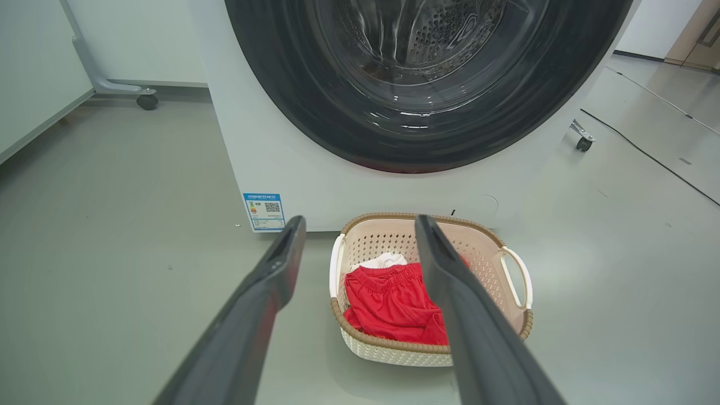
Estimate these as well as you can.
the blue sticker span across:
7.3cm
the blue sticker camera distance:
54.3cm
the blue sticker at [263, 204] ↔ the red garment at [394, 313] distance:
32.3cm
